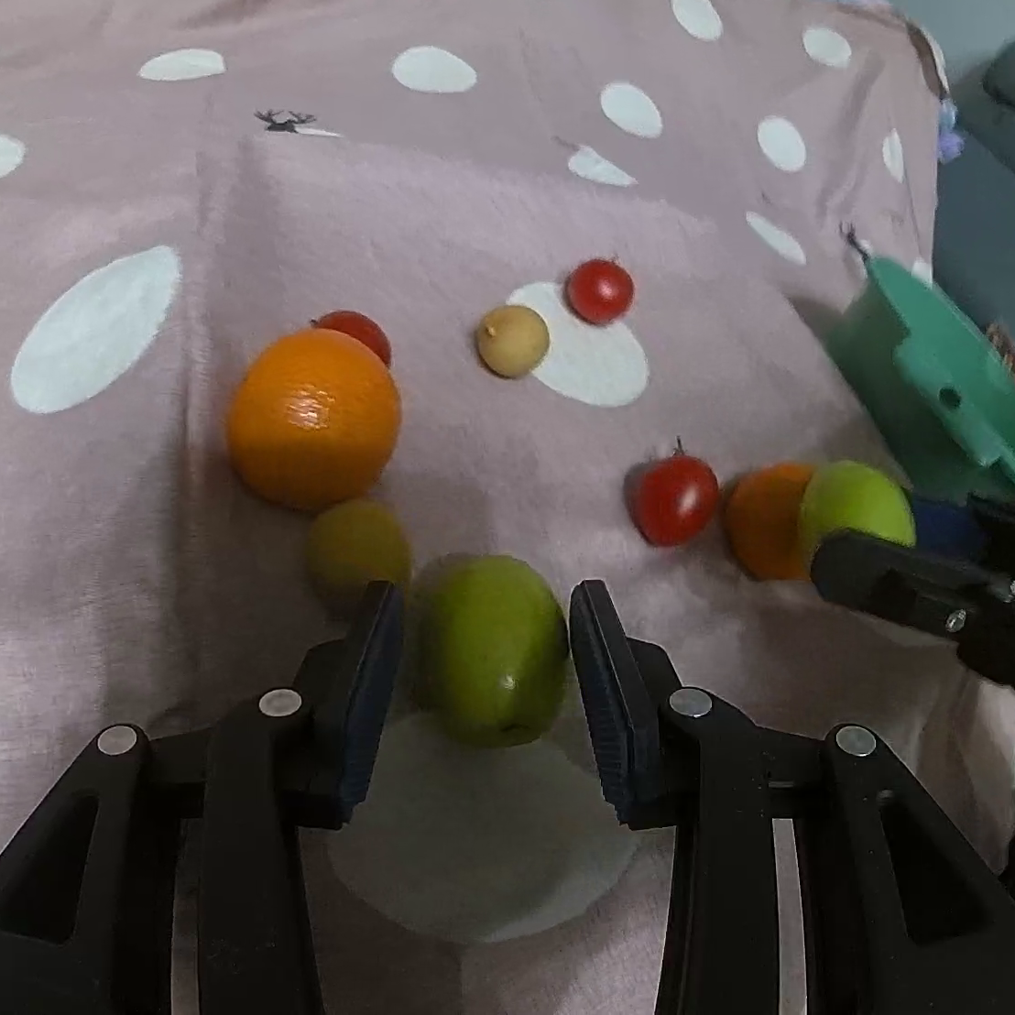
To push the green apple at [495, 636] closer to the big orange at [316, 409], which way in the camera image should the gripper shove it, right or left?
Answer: Left
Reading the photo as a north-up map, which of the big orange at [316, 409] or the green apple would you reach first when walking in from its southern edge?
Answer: The green apple
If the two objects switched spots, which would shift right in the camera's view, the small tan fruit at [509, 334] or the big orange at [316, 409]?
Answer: The big orange
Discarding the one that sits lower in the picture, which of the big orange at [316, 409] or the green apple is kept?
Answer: The big orange
